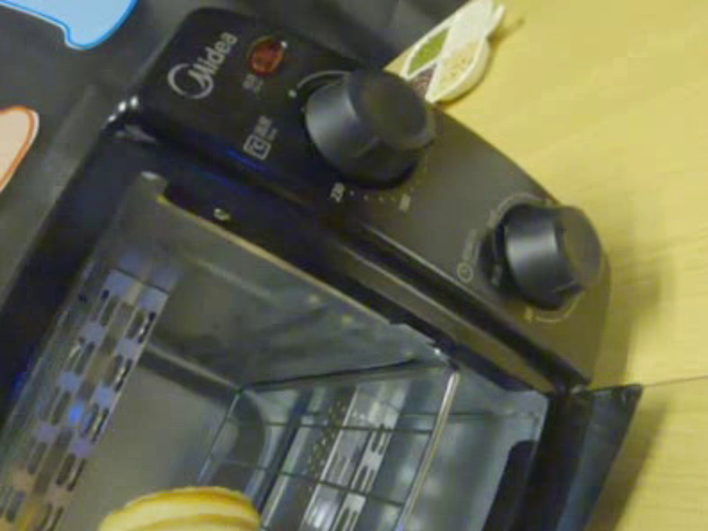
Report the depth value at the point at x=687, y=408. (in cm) ~18.4 centimeters.
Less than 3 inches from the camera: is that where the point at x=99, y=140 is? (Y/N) N.
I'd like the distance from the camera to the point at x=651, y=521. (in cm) ~16.5 centimeters.
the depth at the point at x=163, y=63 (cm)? ~14.4 centimeters.
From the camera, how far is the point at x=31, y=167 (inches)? ~23.8 inches.
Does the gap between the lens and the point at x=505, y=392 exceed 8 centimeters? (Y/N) Y.
